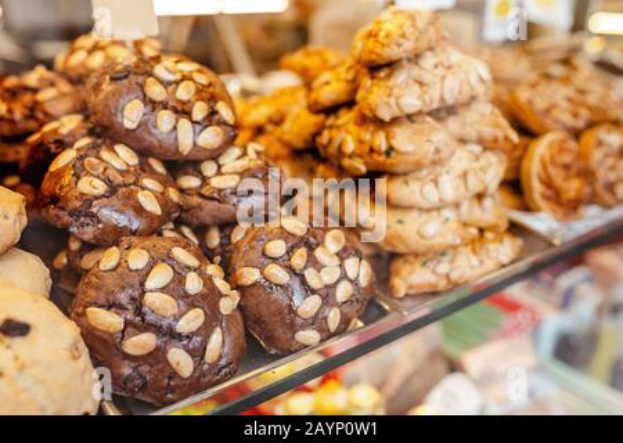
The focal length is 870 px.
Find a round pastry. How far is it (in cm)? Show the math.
Pixel: (159, 319)
Edge pixels: (100, 259), (222, 381)
Size in the image = sqrt((222 - 100)^2 + (381 - 259)^2) = 173 px
Real size ≈ 9.3 cm
Distance from the camera = focal length * real size / size in the image = 870 * 9.3 / 173 = 46.8 cm
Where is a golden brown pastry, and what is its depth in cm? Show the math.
Pixel: (384, 143)
Edge pixels: (316, 140), (456, 146)
Size in the image = sqrt((456 - 316)^2 + (146 - 140)^2) = 140 px
Real size ≈ 9.2 cm
Distance from the camera = focal length * real size / size in the image = 870 * 9.2 / 140 = 57.2 cm
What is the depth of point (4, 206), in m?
0.466
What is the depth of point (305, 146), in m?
0.639
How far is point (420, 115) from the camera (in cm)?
58.1
